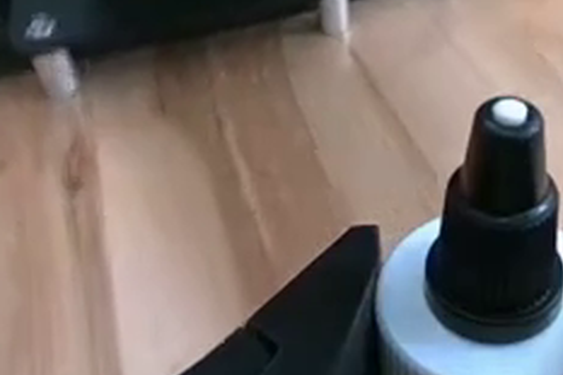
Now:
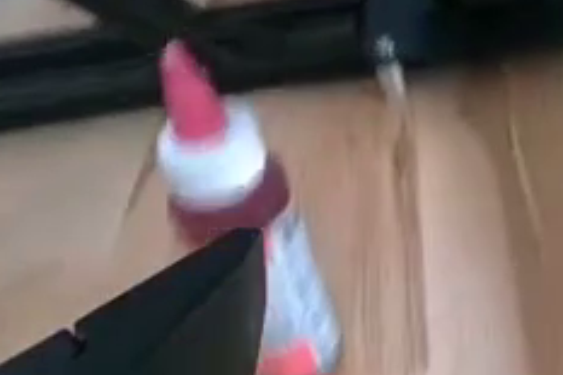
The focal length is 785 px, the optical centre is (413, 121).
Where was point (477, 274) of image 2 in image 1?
[196, 325]
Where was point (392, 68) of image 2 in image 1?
[56, 59]
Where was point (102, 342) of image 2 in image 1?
on the gripper
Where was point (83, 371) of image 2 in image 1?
on the gripper
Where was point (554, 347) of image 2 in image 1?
out of view
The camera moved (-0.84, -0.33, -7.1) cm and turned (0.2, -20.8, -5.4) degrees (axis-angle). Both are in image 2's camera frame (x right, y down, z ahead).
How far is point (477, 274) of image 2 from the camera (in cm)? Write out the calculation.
In image 1: (196, 325)
Lens distortion: small
Corrected for the turn = (196, 325) rotated by (-0.2, 20.8, 5.4) degrees = (468, 313)
Disparity in y = 313 - 274 = 39 px
Pixels from centre = 313 - 121 = 192 px
Depth = (focal length × move down - pixels from centre × move ahead) / disparity = (785 × (-0.33) - 192 × (-7.1)) / 39 = (-259.05 - (-1363.2)) / 39 = 1104.15 / 39 = 28.3 cm
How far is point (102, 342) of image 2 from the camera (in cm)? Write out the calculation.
In image 1: it moves with the camera, so can't triangulate
Depth ≈ 7.1 cm
